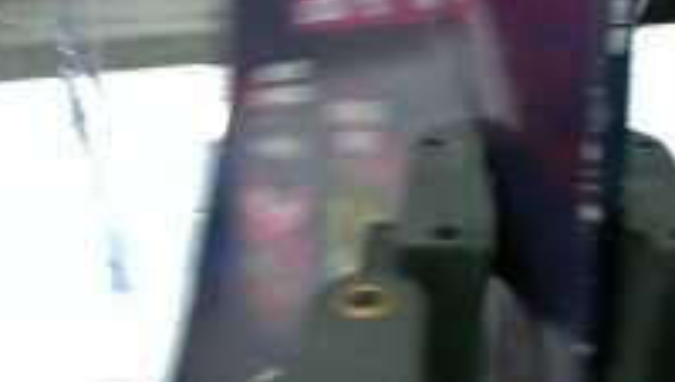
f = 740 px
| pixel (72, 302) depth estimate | 34 cm |
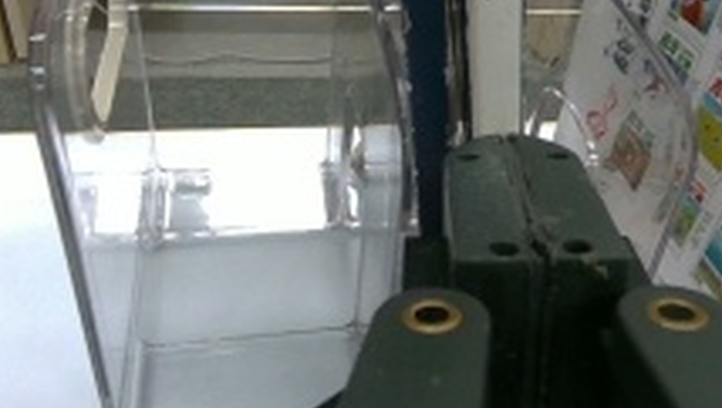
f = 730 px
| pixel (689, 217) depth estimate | 26 cm |
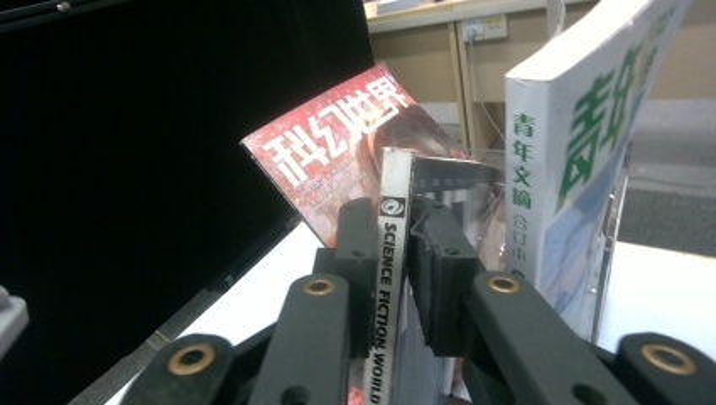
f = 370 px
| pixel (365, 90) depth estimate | 36 cm |
